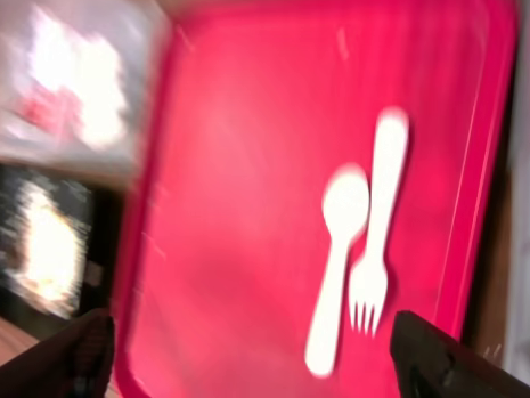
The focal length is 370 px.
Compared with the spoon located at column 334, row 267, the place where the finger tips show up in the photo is lower.
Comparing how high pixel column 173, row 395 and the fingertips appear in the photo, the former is lower.
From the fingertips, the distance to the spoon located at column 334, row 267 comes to 7.9 inches.
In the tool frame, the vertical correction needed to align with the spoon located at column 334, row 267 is 3.9 inches down.
